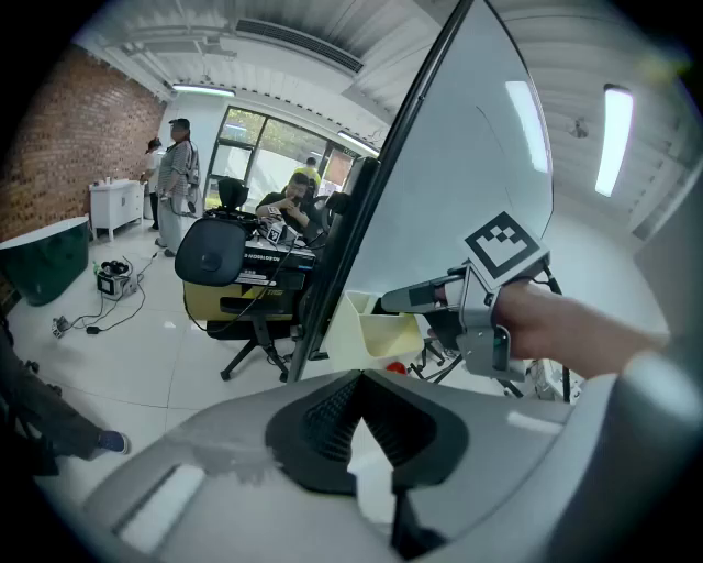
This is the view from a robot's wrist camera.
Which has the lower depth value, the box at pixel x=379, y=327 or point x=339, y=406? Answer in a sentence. Point x=339, y=406 sits closer.
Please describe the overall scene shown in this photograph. The photograph shows a bright indoor workspace with a brick wall on the left, large windows at the back and a glossy tiled floor. Several people are standing or sitting in the background near a cluttered desk. In the foreground, dark gripper jaws are visible, and a hand wearing a device with a square black-and-white marker reaches towards a pale yellow container.
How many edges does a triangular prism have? Nine edges
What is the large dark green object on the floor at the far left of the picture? It is a dark green tub that resembles a freestanding bathtub.
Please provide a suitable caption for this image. A wide-angle gripper view shows a device-equipped hand reaching towards a pale yellow container in a busy workspace.
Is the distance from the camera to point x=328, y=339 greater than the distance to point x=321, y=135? no
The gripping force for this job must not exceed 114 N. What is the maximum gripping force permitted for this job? The maximum permitted gripping force is 114 N.
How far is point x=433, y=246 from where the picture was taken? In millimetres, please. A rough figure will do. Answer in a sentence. It's 267 mm away.
